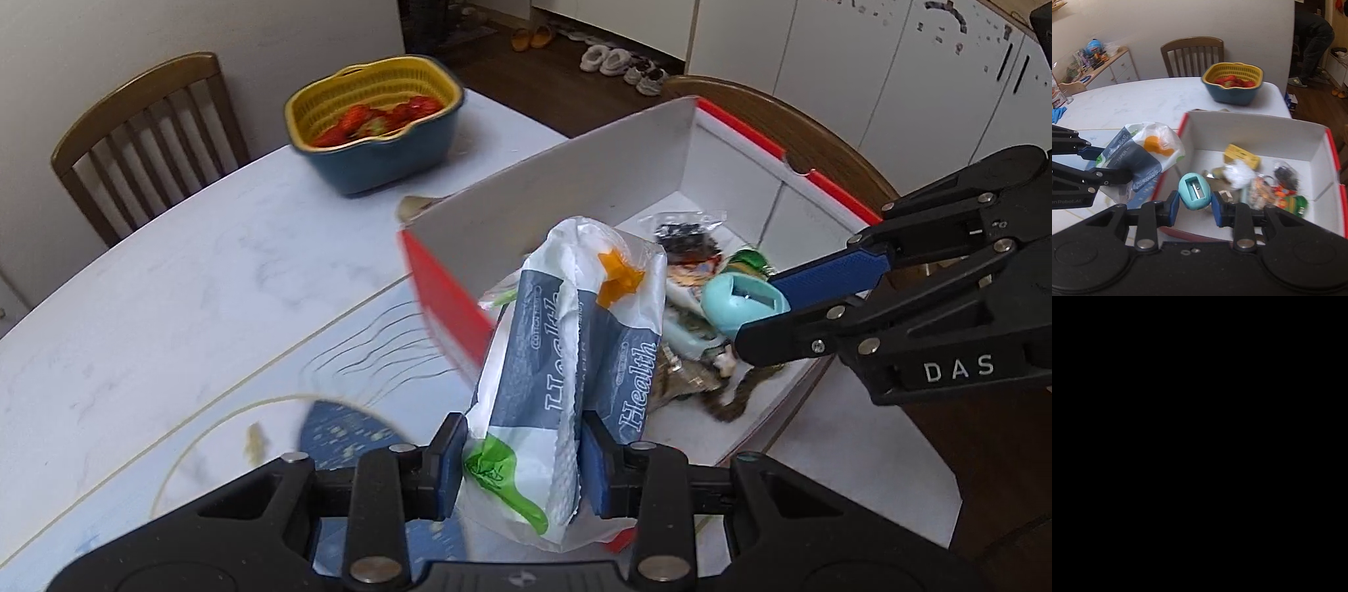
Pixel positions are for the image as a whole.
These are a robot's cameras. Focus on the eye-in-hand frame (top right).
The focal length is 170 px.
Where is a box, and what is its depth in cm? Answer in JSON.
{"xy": [1286, 132], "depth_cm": 29.3}
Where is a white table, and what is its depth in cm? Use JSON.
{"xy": [1136, 100], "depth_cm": 58.5}
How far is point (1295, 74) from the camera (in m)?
1.928
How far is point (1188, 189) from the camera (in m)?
0.140
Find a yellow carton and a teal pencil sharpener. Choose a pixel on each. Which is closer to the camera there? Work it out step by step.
Yellow carton: pixel (1242, 156), depth ≈ 32.9 cm
Teal pencil sharpener: pixel (1195, 189), depth ≈ 14.1 cm
Compare the depths: 14.1 < 32.9
Answer: teal pencil sharpener
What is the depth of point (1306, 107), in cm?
154.2
